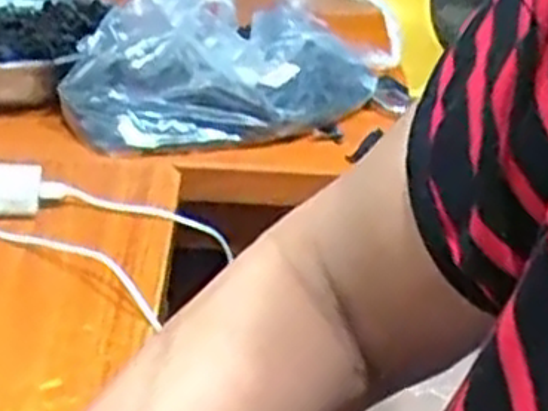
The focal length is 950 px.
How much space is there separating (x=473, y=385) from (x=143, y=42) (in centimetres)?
57.3

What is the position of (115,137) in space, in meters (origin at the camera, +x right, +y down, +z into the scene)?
(-0.126, -0.054, 0.750)

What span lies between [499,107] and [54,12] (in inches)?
25.00

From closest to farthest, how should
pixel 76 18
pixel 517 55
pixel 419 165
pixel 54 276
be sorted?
pixel 517 55, pixel 419 165, pixel 54 276, pixel 76 18

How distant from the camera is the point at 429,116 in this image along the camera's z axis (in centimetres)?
29.8

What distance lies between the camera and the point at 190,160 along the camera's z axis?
0.74 m

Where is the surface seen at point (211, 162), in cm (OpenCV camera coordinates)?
(-4.9, -3.4, 74.5)

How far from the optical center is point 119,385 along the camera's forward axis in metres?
0.34

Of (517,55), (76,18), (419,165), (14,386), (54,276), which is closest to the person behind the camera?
(517,55)

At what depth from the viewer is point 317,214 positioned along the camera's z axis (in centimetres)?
36.0

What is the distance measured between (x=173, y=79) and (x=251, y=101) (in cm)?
7.7

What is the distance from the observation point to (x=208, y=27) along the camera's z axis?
735mm

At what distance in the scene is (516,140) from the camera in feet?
0.87

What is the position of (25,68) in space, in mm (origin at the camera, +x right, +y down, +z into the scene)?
(-203, -112, 771)

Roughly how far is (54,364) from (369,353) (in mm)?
229

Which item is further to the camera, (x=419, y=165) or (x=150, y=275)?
(x=150, y=275)

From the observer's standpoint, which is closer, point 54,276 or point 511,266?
point 511,266

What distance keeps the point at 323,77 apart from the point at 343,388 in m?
0.51

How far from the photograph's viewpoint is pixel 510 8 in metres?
0.28

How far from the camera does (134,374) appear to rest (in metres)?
0.34

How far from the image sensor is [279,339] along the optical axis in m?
0.34

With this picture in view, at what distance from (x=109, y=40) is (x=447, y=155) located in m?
0.55

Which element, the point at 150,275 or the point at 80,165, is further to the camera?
the point at 80,165
